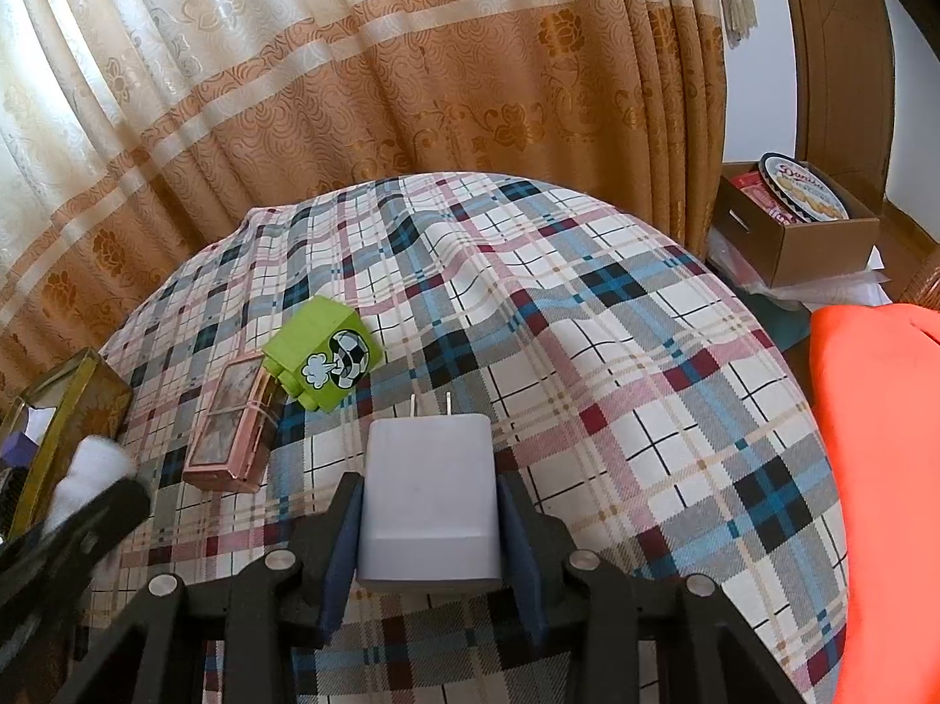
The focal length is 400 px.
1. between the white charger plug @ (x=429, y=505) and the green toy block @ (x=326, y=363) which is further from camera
The green toy block.
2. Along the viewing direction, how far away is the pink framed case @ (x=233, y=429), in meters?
About 0.166 meters.
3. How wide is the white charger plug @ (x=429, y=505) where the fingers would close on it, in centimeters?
About 3.6 centimeters.
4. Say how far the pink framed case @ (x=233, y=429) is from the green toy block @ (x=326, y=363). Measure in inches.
About 2.1 inches.
